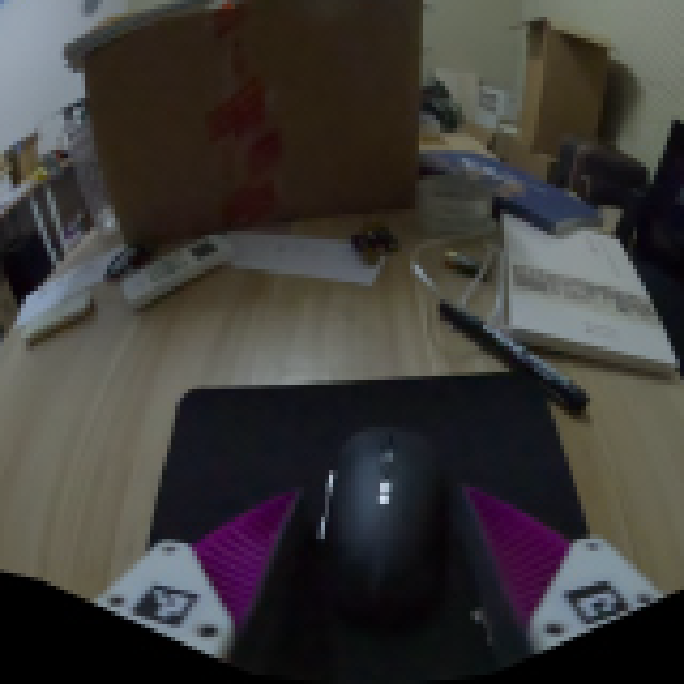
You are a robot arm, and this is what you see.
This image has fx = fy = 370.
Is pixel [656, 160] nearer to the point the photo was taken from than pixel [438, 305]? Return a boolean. False
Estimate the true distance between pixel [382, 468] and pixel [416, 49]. 42.6 centimeters.
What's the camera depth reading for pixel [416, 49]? 32.0 centimeters.
